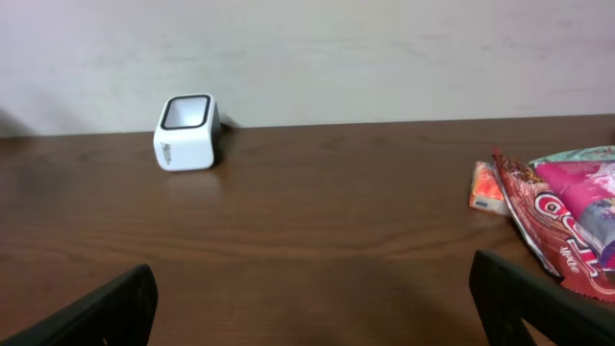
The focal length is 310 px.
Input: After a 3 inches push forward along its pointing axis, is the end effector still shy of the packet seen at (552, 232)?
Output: yes
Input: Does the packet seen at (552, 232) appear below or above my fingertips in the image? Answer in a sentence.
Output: The packet seen at (552, 232) appears above the fingertips in the image.
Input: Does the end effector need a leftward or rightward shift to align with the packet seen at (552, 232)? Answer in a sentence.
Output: Measured against the claw, the packet seen at (552, 232) lies right.
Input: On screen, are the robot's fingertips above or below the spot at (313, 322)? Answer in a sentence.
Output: The robot's fingertips appear above the spot at (313, 322) in the picture.
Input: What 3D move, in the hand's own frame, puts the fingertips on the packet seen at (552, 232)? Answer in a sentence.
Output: Measured from the fingertips in the gripper frame, the packet seen at (552, 232) lies 9.3 inches right, 4.1 inches down and 6.9 inches forward.
